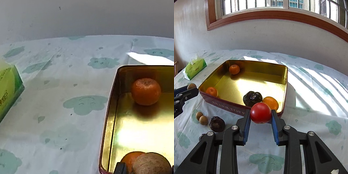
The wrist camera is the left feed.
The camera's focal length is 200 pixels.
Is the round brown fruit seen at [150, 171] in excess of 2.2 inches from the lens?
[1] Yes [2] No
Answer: 1
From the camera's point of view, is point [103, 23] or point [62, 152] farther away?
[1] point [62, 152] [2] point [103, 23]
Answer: 2
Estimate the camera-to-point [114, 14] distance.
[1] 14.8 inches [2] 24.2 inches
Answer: 2
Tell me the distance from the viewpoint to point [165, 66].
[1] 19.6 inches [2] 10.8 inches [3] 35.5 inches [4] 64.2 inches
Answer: 2
